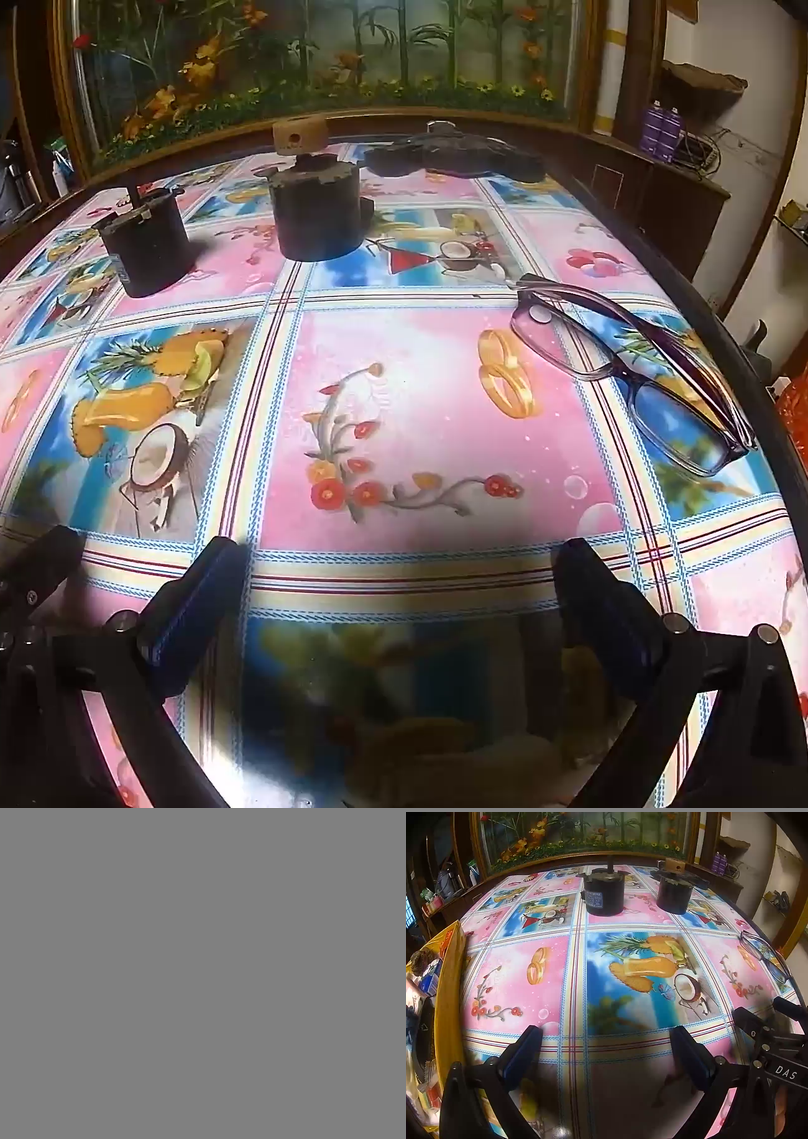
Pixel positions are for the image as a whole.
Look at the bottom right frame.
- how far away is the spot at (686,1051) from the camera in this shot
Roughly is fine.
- 3 inches.
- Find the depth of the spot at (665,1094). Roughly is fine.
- Looks like 3 inches.
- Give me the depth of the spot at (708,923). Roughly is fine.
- About 9 inches.
